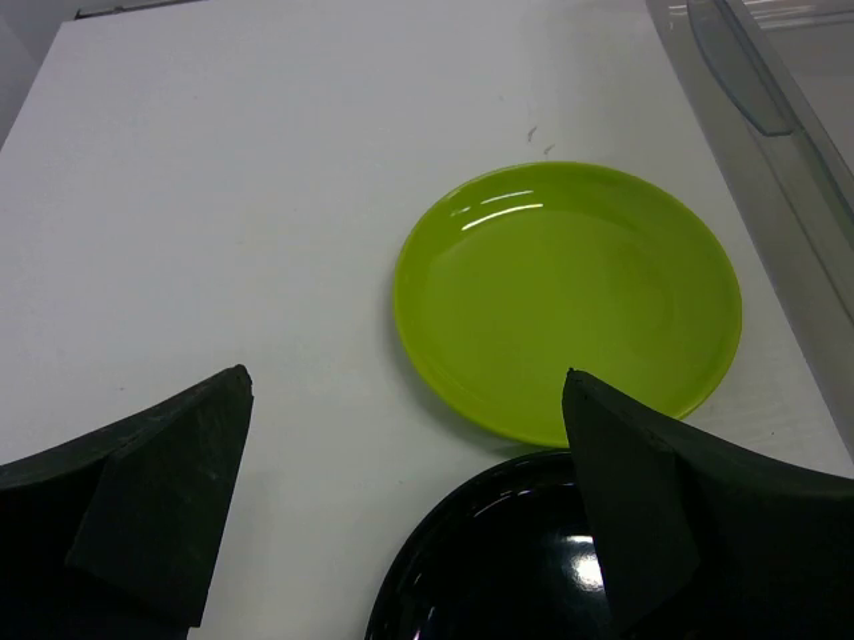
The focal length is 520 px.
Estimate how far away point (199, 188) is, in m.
0.317
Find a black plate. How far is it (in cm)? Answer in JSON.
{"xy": [499, 563], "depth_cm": 18.6}
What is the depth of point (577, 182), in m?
0.273
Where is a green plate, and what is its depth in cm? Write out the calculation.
Position in the image: (547, 267)
Endpoints: (402, 341), (727, 258)
Size in pixels = sqrt((727 - 402)**2 + (341 - 258)**2) = 335 px
Actual size ~ 15.0 cm
Distance from the camera = focal length * actual size / size in pixels = 520 * 15.0 / 335 = 23.3 cm
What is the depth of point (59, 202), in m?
0.323
